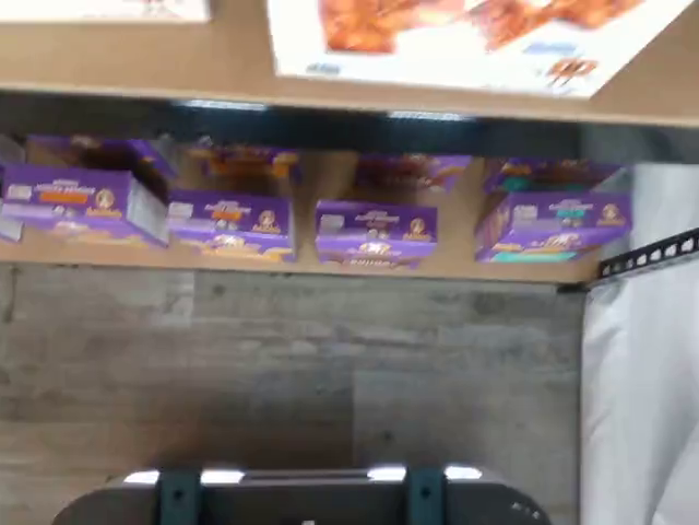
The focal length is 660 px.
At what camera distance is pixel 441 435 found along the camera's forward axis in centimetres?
99.4

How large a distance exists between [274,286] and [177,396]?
8.58 inches

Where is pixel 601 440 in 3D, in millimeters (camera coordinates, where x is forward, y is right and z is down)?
(953, 349, 238)

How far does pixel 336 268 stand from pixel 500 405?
32.8cm

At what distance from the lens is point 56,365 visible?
986 millimetres

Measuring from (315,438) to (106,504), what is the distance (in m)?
0.385

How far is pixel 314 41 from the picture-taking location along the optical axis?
0.259 m

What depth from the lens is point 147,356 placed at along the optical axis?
3.256 ft

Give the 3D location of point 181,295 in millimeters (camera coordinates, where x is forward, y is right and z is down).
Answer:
(1004, -269, 33)

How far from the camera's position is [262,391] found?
3.254ft

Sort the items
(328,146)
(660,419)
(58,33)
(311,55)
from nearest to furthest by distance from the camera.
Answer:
(311,55), (58,33), (328,146), (660,419)

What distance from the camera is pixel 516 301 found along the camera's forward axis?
3.363 ft

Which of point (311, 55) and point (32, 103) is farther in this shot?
point (32, 103)

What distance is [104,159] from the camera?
2.823 ft

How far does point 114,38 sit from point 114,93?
0.024m

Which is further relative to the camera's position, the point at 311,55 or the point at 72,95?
the point at 72,95

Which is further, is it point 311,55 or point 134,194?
point 134,194

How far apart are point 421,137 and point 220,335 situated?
72.4 centimetres

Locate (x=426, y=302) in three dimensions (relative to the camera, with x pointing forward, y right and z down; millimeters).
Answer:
(1020, 105, 43)

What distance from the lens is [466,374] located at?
100.8cm

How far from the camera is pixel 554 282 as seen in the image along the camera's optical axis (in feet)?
3.229

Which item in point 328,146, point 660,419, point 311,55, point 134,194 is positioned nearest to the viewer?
point 311,55

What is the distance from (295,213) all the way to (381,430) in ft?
1.142
